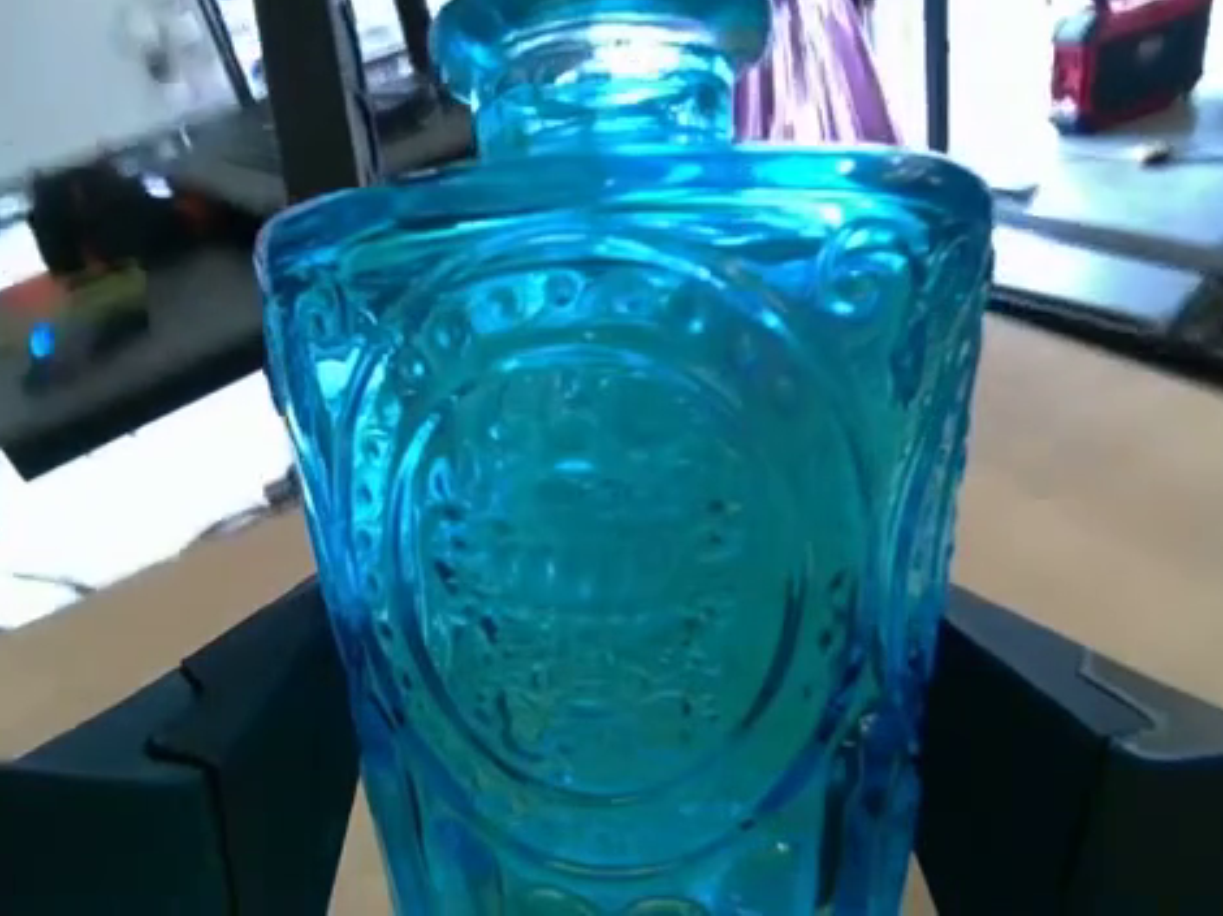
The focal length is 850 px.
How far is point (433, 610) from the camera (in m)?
0.07
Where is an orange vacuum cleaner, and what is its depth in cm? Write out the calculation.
Pixel: (1133, 40)
Edges: (1055, 55), (1203, 55)
Span in the image = 1203 - 1055 = 148 px
Real span: about 51.2 cm
Depth = focal length * real span / span in the image = 850 * 51.2 / 148 = 294.1 cm
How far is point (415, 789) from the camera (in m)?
0.07
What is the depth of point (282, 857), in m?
0.07
